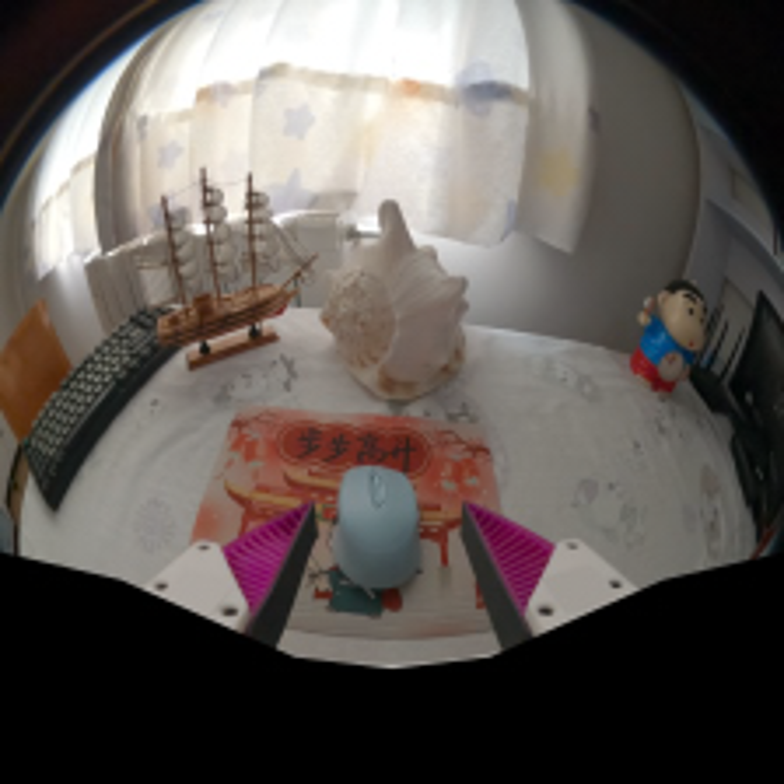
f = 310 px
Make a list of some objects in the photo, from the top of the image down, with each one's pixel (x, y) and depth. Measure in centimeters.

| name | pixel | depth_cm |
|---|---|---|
| large white seashell | [393, 313] | 29.8 |
| wooden model sailing ship | [222, 323] | 31.1 |
| red mouse pad | [271, 463] | 25.4 |
| light blue computer mouse | [376, 537] | 17.3 |

